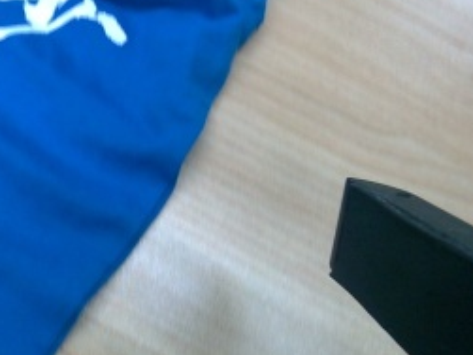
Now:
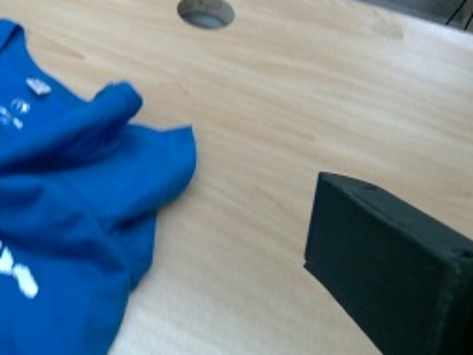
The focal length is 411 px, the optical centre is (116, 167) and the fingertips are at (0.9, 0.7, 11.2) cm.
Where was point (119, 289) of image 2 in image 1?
[231, 33]
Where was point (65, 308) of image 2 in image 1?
[162, 55]
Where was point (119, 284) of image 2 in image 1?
[231, 27]
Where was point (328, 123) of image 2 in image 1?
out of view
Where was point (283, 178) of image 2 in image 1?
out of view
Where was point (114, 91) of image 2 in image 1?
out of view
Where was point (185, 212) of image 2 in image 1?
out of view
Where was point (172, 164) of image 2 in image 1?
out of view
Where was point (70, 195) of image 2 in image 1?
out of view
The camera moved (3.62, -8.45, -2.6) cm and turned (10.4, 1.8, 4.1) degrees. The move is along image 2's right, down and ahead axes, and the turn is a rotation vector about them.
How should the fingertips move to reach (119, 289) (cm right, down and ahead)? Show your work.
Same point in image 1: (231, 33)
Lens distortion: small
With the camera's turn undone = (231, 33) rotated by (-10.4, -1.8, -4.1) degrees = (206, 105)
Disparity in y = 105 − 289 = -184 px
Pixels from centre = 105 − 167 = -62 px
Depth = (focal length × move down − pixels from centre × move ahead) ÷ disparity = (411 × (-8.45) − (-62) × (-2.6)) ÷ (-184) = (-3472.95 − 161.2) ÷ (-184) = -3634.15 ÷ (-184) = 19.8 cm
Right of the camera = (x − centre x) × depth ÷ focal length = (119 − 116) × 19.8 ÷ 411 = 0.1 cm
Down from the camera = (y − centre y) × depth ÷ focal length = (289 − 167) × 19.8 ÷ 411 = 5.9 cm
From the fingertips = (right, down, depth) − fingertips = (0.1, 5.9, 19.8) − (0.9, 0.7, 11.2) = (-0.8, 5.2, 8.6) cm
Between the fingers? no
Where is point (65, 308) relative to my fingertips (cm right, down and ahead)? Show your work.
Same point in image 1: (162, 55)
Lens distortion: small
With the camera's turn undone = (162, 55) rotated by (-10.4, -1.8, -4.1) degrees = (142, 130)
Disparity in y = 130 − 308 = -178 px
Pixels from centre = 130 − 167 = -37 px
Depth = (focal length × move down − pixels from centre × move ahead) ÷ disparity = (411 × (-8.45) − (-37) × (-2.6)) ÷ (-178) = (-3472.95 − 96.2) ÷ (-178) = -3569.15 ÷ (-178) = 20.1 cm
Right of the camera = (x − centre x) × depth ÷ focal length = (65 − 116) × 20.1 ÷ 411 = -2.5 cm
Down from the camera = (y − centre y) × depth ÷ focal length = (308 − 167) × 20.1 ÷ 411 = 6.9 cm
From the fingertips = (right, down, depth) − fingertips = (-2.5, 6.9, 20.1) − (0.9, 0.7, 11.2) = (-3.4, 6.2, 8.9) cm
Between the fingers? no
